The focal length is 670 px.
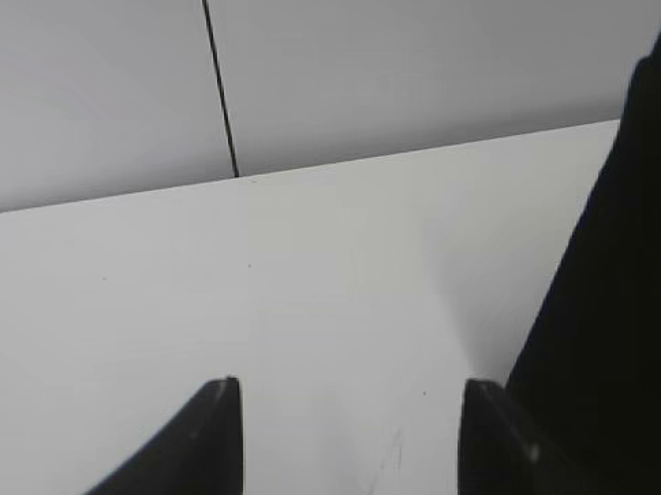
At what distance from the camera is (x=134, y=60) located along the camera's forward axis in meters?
0.442

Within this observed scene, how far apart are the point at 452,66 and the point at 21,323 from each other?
1.149 ft

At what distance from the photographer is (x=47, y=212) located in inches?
17.54

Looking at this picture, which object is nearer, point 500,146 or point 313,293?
point 313,293

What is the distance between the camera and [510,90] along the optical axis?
54.4 centimetres

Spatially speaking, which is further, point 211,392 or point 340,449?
point 340,449

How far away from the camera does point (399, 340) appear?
1.137ft

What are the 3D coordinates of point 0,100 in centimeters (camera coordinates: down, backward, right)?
(-9.3, -43.2, -20.8)

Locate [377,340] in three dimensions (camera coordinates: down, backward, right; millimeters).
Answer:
(48, -347, 25)

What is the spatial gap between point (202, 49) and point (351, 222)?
154mm

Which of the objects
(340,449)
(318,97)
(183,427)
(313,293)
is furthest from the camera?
(318,97)

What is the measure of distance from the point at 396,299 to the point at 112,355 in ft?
0.501

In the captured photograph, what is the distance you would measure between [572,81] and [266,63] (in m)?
0.258

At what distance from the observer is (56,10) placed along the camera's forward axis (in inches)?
16.13

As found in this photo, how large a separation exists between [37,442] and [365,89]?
331 mm

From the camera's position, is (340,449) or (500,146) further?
(500,146)

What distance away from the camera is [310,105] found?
19.73 inches

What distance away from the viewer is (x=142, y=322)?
0.360 m

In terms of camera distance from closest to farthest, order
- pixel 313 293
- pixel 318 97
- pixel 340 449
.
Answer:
pixel 340 449, pixel 313 293, pixel 318 97

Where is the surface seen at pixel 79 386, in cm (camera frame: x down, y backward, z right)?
(6.7, -32.5, -12.0)

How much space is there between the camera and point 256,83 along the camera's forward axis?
0.479 m

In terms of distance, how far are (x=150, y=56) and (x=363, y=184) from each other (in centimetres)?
16.5

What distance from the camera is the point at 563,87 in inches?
21.93
